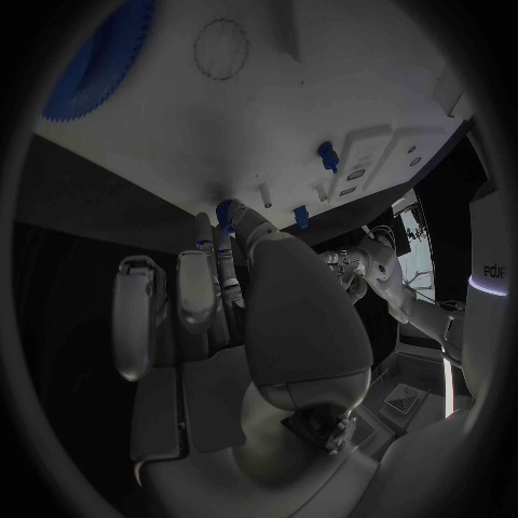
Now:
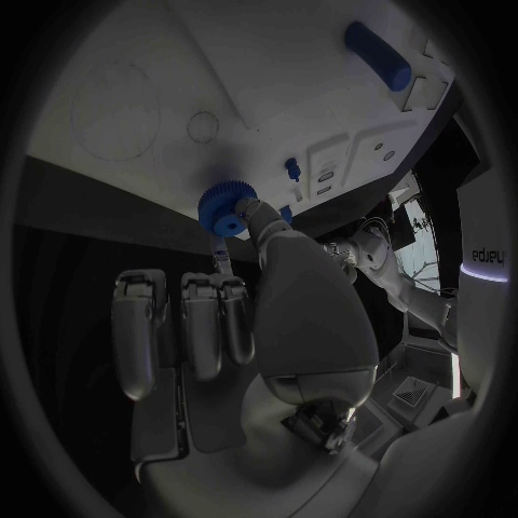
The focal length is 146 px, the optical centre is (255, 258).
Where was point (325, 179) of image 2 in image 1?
[354, 178]
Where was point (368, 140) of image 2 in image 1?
[406, 140]
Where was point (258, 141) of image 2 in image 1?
[297, 104]
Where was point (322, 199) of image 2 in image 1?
[341, 201]
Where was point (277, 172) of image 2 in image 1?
[308, 157]
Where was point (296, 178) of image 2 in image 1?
[333, 168]
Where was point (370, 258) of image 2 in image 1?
[382, 269]
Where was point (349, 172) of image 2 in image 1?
[377, 173]
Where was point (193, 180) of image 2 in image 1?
[192, 151]
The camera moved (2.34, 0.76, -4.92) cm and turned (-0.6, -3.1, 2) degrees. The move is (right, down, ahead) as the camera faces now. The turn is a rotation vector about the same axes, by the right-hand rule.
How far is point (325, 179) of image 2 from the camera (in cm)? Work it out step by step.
Same point in image 1: (354, 178)
Lens distortion: too large to triangulate
Estimated depth ≈ 18.5 cm
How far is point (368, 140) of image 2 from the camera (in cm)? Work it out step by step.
Same point in image 1: (406, 140)
Lens distortion: too large to triangulate
Estimated depth ≈ 12.0 cm
